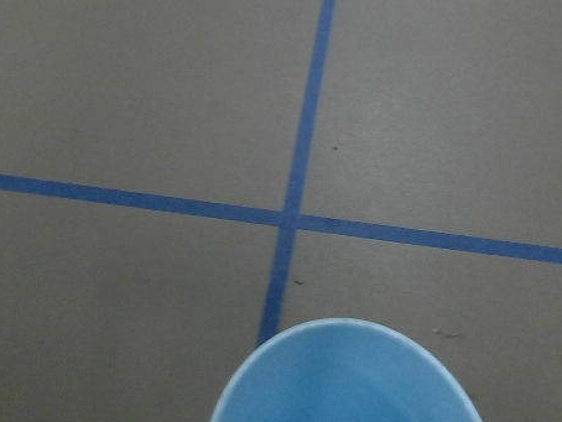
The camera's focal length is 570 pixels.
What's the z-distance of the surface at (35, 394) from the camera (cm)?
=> 27.3
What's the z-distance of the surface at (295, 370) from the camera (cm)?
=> 16.2
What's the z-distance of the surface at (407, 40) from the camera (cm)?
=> 41.2
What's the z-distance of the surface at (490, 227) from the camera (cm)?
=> 33.1
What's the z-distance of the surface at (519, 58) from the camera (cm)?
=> 40.7
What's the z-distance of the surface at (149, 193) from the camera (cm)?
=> 33.3
